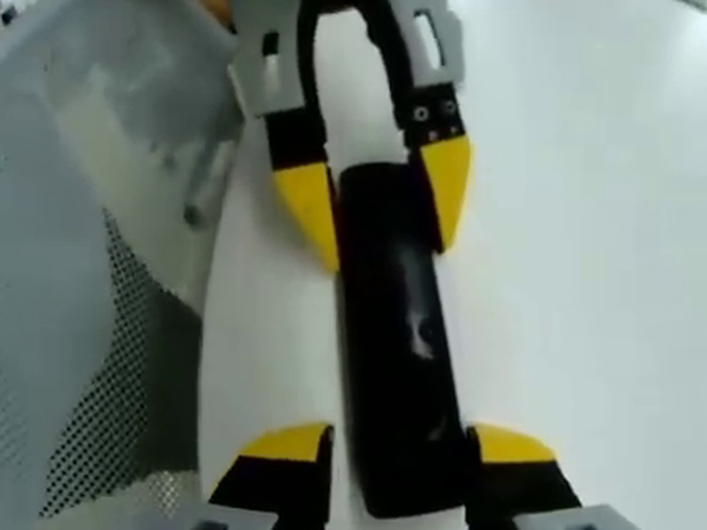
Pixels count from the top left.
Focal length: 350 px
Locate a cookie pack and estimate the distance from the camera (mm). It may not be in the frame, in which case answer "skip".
skip

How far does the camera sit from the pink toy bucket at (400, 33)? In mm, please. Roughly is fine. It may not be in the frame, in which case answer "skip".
skip

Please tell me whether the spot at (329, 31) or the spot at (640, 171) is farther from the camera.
spot at (329, 31)

